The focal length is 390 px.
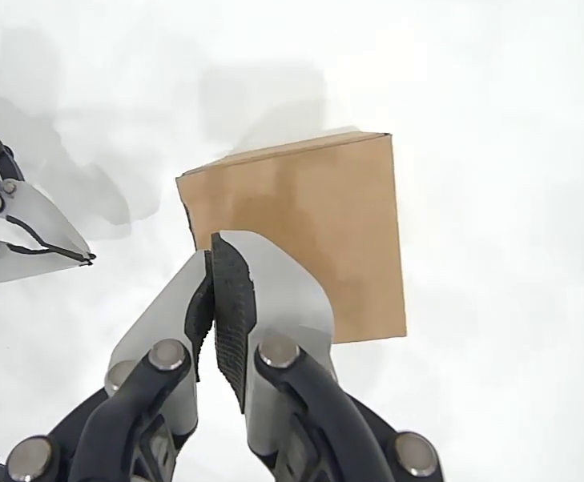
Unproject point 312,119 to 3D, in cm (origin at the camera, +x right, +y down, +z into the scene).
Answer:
(0.9, -6.7, 21.9)

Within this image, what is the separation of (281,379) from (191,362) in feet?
0.068

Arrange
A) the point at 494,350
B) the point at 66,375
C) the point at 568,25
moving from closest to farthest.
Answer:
the point at 568,25 < the point at 494,350 < the point at 66,375

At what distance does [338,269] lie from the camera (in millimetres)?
153

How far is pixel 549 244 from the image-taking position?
0.230 meters

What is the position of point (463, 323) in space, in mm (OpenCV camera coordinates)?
(104, 51, 247)

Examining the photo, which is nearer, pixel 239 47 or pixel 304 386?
pixel 304 386

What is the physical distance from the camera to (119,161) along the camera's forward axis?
0.754ft

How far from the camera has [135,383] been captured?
0.075 metres

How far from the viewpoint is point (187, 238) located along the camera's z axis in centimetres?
24.1

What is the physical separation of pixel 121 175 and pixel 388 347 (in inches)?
8.00

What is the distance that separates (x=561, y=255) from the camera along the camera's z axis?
23.2 centimetres

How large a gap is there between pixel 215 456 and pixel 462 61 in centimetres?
31.2

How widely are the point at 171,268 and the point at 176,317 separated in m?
0.159

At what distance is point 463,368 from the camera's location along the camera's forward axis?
0.255 metres

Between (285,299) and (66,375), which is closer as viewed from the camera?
(285,299)

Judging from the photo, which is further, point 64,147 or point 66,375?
point 66,375

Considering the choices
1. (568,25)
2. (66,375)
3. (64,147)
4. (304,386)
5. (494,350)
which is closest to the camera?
(304,386)

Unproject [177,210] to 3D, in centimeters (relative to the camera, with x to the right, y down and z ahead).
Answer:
(-7.4, -1.9, 23.7)

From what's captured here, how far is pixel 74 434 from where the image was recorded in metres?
0.071

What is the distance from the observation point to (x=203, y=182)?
145 millimetres

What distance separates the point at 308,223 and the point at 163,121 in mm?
128

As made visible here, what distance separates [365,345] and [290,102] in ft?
0.518
